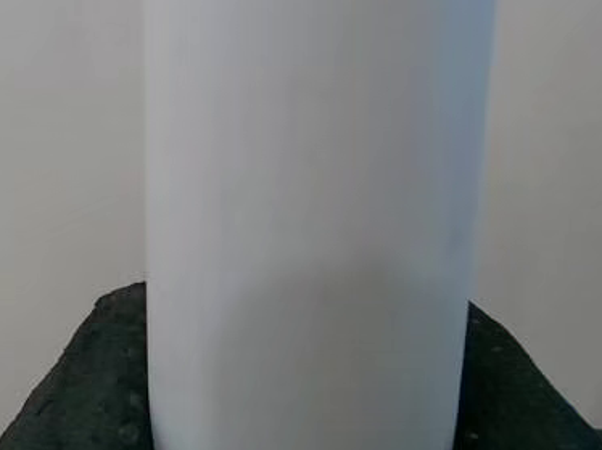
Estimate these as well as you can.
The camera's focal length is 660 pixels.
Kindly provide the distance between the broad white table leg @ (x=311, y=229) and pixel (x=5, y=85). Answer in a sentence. Between the broad white table leg @ (x=311, y=229) and pixel (x=5, y=85), the distance is 37.1 cm.
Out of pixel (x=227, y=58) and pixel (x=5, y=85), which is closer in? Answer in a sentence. In the comparison between pixel (x=227, y=58) and pixel (x=5, y=85), the closer to the camera is pixel (x=227, y=58).
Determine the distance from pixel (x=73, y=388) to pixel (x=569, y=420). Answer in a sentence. The direct distance between pixel (x=73, y=388) and pixel (x=569, y=420) works out to 4.8 cm.
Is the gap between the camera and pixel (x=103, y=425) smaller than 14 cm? yes
